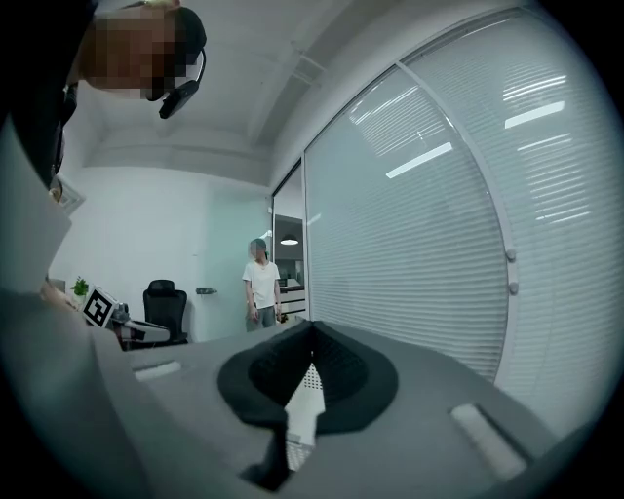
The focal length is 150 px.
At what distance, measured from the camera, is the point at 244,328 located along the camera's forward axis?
1.619m

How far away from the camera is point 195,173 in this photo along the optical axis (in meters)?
1.574

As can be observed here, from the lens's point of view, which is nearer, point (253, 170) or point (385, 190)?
point (385, 190)

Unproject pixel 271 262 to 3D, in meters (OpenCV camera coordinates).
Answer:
(-0.552, 0.205, 1.897)

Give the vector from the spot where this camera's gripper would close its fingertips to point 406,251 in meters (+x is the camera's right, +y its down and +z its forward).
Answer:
(0.404, -0.033, 0.461)

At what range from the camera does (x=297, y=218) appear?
261.2cm

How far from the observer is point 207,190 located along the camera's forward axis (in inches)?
64.59

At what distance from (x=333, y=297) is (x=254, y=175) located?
87.69 inches

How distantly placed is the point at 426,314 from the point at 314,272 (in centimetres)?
77.3

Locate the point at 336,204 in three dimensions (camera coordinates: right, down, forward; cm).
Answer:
(15.7, -28.7, 94.7)

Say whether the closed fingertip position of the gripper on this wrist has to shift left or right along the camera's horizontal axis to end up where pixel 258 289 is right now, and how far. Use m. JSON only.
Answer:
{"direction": "left", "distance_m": 0.659}

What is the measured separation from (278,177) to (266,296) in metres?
1.602

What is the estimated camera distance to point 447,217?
43.3 cm

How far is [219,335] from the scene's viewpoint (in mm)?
1454

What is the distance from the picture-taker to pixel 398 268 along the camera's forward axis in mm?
589

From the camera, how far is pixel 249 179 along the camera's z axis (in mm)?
2083

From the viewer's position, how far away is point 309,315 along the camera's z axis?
3.524ft

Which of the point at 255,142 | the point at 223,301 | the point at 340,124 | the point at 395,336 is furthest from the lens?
the point at 255,142

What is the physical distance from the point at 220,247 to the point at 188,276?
52.5 centimetres

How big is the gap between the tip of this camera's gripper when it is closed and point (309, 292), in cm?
104.5

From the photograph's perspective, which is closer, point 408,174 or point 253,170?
point 408,174

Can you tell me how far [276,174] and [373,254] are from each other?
1.902m

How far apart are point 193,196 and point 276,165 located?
126.1cm

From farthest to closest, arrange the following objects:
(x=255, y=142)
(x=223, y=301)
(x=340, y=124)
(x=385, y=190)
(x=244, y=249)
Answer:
(x=255, y=142), (x=244, y=249), (x=223, y=301), (x=340, y=124), (x=385, y=190)

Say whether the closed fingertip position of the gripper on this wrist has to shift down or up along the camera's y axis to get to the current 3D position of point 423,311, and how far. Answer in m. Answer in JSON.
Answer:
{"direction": "down", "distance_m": 0.203}

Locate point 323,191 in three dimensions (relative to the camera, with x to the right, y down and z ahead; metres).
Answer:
(0.077, -0.427, 1.081)

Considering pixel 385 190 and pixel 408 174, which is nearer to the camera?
pixel 408 174
